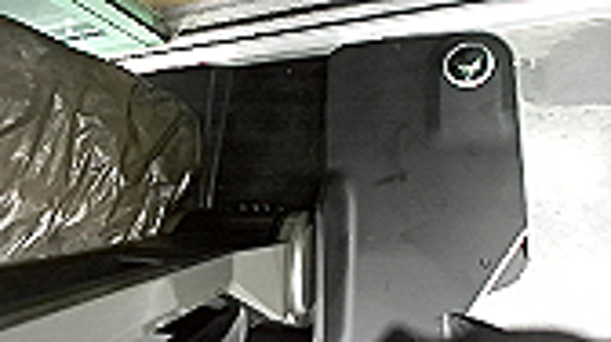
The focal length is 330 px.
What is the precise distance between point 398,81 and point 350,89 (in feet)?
0.201

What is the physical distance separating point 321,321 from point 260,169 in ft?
0.716

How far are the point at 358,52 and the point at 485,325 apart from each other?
0.411 meters

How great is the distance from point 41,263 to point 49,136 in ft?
0.337

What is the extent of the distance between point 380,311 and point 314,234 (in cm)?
12.3

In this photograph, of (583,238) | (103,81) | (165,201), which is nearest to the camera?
(103,81)

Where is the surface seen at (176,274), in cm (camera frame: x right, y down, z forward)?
(-7.3, 5.9, 18.6)

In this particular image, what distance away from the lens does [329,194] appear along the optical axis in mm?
421

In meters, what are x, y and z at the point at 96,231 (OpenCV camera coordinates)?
(-0.180, 0.052, 0.283)

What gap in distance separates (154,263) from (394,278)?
283 mm

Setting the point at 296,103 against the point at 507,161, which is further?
the point at 296,103

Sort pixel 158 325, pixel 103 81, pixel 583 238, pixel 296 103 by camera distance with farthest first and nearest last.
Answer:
1. pixel 583 238
2. pixel 296 103
3. pixel 103 81
4. pixel 158 325

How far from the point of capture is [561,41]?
0.596 metres

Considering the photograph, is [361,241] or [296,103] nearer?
[361,241]

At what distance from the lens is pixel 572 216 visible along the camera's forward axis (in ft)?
1.899

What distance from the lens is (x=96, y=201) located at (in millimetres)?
277

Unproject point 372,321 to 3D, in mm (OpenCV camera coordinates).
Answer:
(81, 180, 388)

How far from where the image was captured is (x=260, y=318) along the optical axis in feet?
0.994

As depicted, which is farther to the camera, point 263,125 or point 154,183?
point 263,125

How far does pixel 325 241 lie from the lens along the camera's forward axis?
40.4 cm

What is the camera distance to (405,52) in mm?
430

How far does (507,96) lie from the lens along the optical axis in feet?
1.273

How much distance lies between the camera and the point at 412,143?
1.347 ft
